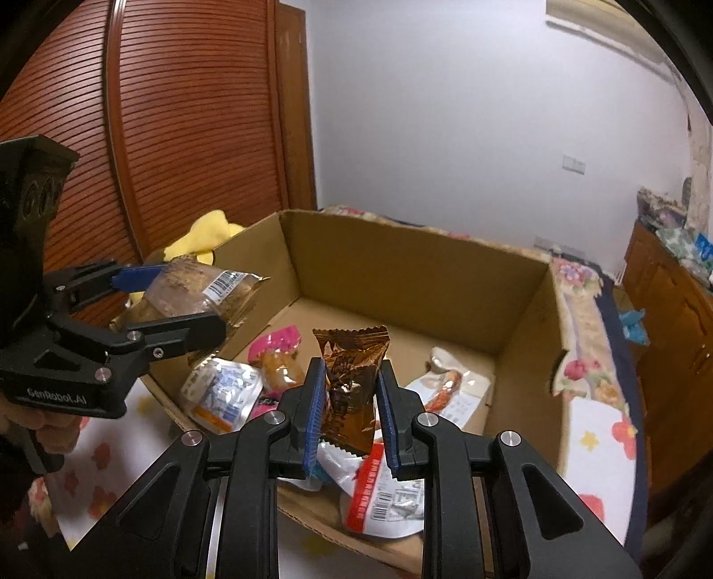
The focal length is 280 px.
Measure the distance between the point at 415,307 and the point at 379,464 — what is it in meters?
0.17

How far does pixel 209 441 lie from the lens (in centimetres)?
6.6

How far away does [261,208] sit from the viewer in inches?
42.97

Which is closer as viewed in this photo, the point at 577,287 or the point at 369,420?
the point at 369,420

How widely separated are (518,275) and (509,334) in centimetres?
6.7

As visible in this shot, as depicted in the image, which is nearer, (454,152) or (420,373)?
(420,373)

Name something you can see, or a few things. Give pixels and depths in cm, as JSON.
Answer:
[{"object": "cardboard box", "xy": [401, 267], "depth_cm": 27.4}, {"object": "brown foil snack", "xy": [352, 379], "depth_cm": 11.2}, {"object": "white pouch", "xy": [223, 392], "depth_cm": 23.5}, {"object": "pink packet", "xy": [279, 341], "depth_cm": 27.4}, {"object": "red-striped packet", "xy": [383, 495], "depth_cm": 14.2}]

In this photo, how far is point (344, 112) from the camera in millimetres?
1721

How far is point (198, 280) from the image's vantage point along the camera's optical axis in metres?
0.14

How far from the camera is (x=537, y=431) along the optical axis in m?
0.11

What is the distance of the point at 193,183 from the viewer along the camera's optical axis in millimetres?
767

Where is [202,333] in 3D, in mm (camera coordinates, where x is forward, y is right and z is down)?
(118, -71, 19)

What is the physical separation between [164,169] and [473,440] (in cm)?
95.4

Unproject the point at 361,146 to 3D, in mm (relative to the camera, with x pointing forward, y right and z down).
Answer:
(1834, 92, -1110)

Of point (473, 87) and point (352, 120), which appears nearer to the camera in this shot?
point (473, 87)

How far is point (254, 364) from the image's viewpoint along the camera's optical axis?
0.27 m

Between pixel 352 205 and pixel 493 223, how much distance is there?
1.11m

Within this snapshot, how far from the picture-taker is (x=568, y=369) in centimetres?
52.5
